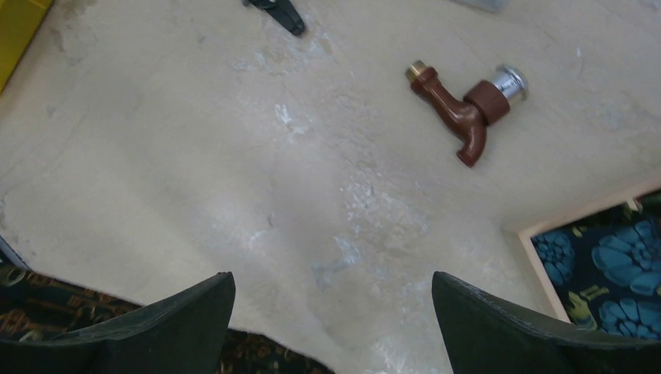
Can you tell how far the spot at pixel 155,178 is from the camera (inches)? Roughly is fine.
16
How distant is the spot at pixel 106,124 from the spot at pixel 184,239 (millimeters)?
182
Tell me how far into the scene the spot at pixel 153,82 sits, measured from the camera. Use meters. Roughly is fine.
0.40
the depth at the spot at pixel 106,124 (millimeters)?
418
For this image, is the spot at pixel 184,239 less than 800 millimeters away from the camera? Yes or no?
yes
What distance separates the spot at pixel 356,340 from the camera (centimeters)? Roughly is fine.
34
